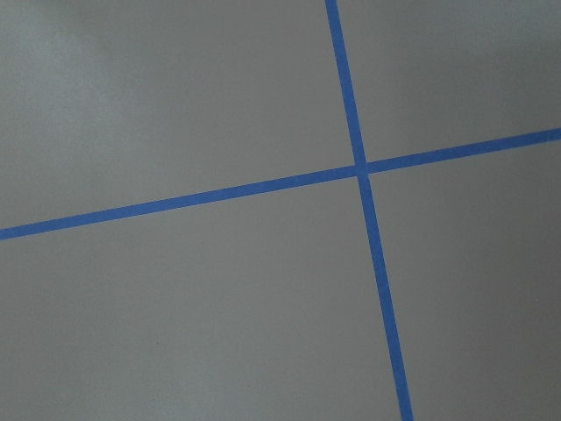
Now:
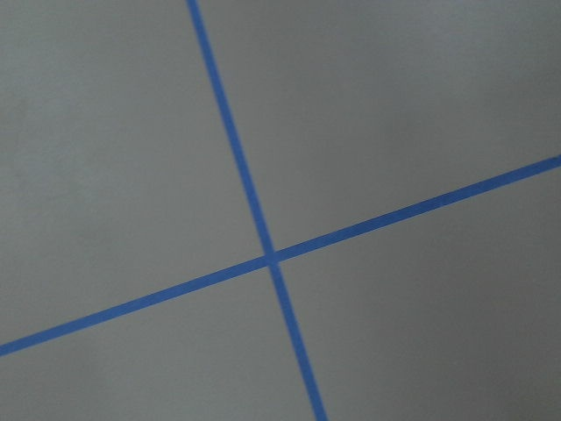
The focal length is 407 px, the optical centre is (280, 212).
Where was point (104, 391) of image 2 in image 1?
[173, 276]
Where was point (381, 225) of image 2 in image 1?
[482, 152]
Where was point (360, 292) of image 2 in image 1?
[449, 216]
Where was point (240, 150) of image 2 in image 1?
[346, 53]
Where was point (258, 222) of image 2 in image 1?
[353, 130]
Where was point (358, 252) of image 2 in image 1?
[454, 175]
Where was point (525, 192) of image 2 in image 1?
out of view
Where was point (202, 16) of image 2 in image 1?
out of view
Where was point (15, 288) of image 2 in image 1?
[94, 162]
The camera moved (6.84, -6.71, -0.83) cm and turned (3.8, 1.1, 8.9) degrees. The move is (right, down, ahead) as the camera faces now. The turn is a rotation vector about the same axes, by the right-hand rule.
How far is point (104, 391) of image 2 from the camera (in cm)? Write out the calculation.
Match in image 1: (173, 276)
Lens distortion: small
Without the rotation = (173, 276) rotated by (-3.8, -1.1, -8.9) degrees = (177, 321)
Parallax in x = 177 − 104 = 73 px
Pixels from centre = 177 − 280 = -103 px
Depth = (focal length × move right − pixels from centre × move ahead) ÷ parallax = (407 × 6.84 − (-103) × (-0.83)) ÷ 73 = (2783.88 − 85.49) ÷ 73 = 2698.39 ÷ 73 = 37.0 cm
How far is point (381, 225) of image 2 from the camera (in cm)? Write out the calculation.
Match in image 1: (482, 152)
Lens distortion: small
Without the rotation = (482, 152) rotated by (-3.8, -1.1, -8.9) degrees = (461, 150)
Parallax in x = 461 − 381 = 80 px
Pixels from centre = 461 − 280 = 181 px
Depth = (focal length × move right − pixels from centre × move ahead) ÷ parallax = (407 × 6.84 − 181 × (-0.83)) ÷ 80 = (2783.88 − (-150.23)) ÷ 80 = 2934.11 ÷ 80 = 36.7 cm
